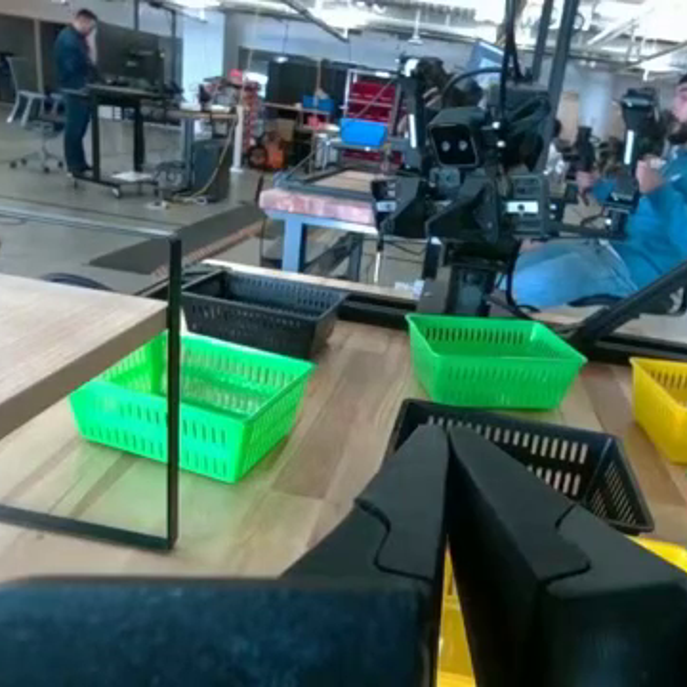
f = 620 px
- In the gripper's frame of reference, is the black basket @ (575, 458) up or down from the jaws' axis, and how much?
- 0.184 meters down
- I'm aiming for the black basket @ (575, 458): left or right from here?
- Right
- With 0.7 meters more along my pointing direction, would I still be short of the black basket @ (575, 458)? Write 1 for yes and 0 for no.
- 0
